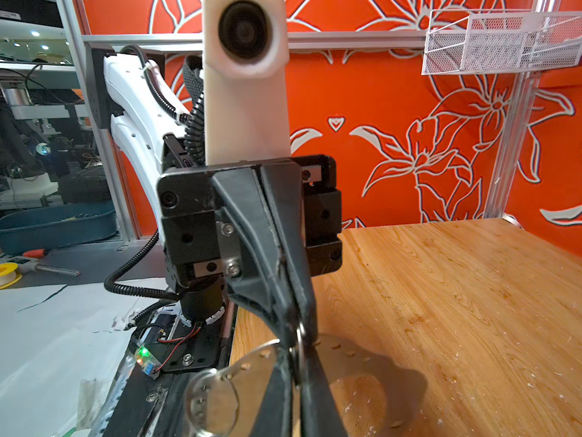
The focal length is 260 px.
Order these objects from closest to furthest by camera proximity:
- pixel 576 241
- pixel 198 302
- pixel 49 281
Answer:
pixel 198 302 < pixel 49 281 < pixel 576 241

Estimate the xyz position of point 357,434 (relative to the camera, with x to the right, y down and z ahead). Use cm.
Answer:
(7.0, 20.8, 27.1)

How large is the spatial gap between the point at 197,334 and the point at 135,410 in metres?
0.106

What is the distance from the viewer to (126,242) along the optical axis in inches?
26.35

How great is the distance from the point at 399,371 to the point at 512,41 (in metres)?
0.633

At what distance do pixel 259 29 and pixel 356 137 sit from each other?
61.1 cm

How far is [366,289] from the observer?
0.475 metres

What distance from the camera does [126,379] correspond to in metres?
0.336

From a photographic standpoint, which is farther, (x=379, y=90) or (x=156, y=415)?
(x=379, y=90)

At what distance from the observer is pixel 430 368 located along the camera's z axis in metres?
0.331

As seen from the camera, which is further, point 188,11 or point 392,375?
point 188,11

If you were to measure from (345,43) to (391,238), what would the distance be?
0.445m

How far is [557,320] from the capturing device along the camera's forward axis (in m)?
0.390

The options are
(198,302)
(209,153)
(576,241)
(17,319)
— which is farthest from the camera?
(576,241)

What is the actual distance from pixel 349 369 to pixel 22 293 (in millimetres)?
598

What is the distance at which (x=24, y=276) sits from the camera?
0.549 m

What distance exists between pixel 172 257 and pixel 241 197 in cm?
6.1

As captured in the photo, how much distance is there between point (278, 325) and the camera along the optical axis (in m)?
0.083

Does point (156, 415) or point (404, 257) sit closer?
point (156, 415)

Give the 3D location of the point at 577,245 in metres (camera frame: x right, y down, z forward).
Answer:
(0.643, 0.057, 0.562)

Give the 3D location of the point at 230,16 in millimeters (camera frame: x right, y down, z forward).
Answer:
(-24, -75, 102)

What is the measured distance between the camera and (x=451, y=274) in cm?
50.3

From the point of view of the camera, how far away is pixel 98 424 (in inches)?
11.42
